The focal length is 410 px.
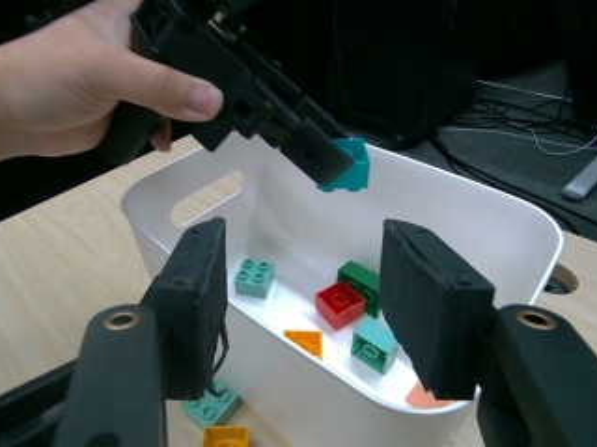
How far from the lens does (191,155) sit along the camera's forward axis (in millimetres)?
328

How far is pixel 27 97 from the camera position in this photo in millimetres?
180

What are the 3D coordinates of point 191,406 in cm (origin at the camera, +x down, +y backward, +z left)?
(13.6, -29.5, 8.0)

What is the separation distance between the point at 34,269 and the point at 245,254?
24.1 cm

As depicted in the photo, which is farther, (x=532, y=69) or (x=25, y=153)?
(x=532, y=69)

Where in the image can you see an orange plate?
[305,339]

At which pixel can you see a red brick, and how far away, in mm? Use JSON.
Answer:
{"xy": [340, 304], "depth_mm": 363}

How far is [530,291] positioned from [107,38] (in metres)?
0.261

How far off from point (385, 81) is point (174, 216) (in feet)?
4.865

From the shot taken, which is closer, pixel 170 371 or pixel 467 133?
pixel 170 371

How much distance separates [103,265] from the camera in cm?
43.9

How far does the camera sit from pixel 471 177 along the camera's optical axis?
5.585ft

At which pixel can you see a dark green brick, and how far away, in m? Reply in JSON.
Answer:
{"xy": [360, 280], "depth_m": 0.368}

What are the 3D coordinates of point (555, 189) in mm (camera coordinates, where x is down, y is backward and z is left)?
(-133, -1627, -985)

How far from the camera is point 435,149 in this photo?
6.142ft

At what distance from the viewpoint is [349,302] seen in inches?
14.75

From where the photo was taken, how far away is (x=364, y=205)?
1.200 ft

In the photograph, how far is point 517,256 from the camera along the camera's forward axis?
0.283m

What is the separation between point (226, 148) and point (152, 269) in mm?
127

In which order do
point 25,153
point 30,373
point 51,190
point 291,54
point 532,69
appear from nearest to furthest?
1. point 25,153
2. point 30,373
3. point 51,190
4. point 291,54
5. point 532,69

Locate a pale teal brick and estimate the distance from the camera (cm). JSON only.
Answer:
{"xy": [254, 278], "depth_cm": 38.4}
